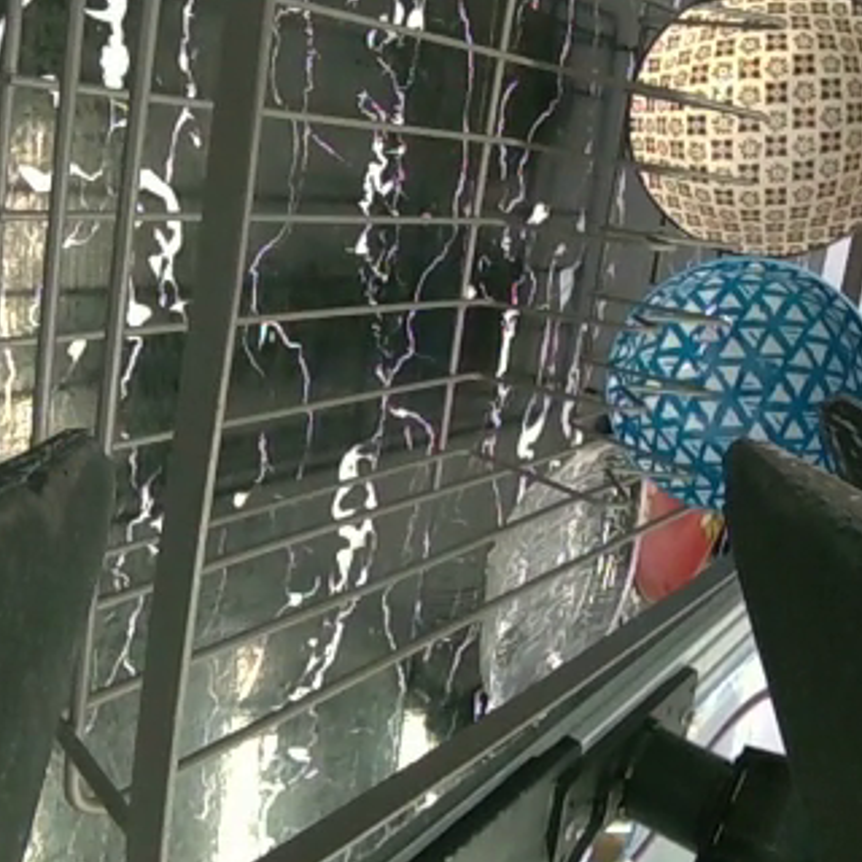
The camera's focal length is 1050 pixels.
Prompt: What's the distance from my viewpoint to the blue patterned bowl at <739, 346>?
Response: 42.2 cm

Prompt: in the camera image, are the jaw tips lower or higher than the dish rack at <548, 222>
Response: Lower

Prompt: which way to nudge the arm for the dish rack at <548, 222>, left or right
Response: Right

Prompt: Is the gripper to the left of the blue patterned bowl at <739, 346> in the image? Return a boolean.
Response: True

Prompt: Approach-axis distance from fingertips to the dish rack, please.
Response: 25.9 cm

